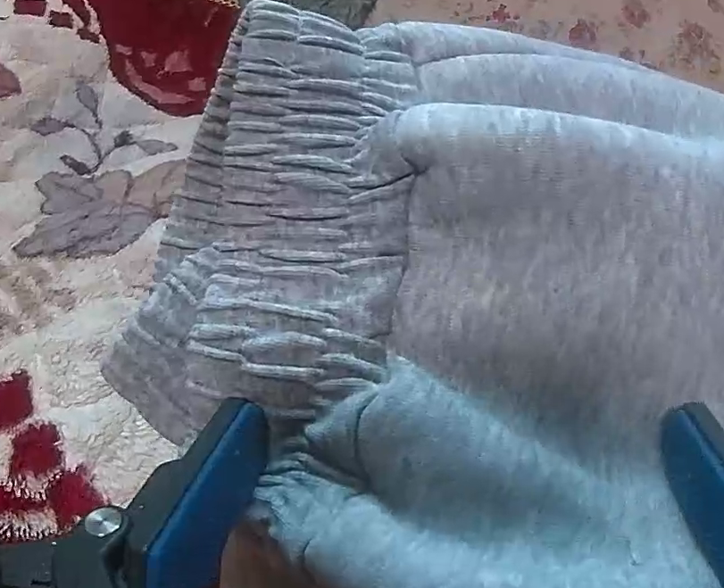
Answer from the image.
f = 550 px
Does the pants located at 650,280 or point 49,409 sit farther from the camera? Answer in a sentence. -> That's point 49,409.
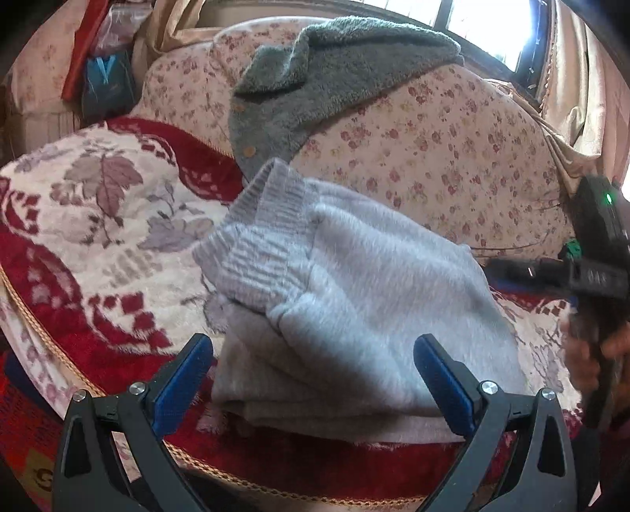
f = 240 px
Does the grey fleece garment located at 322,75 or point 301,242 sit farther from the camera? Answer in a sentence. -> That's the grey fleece garment located at 322,75.
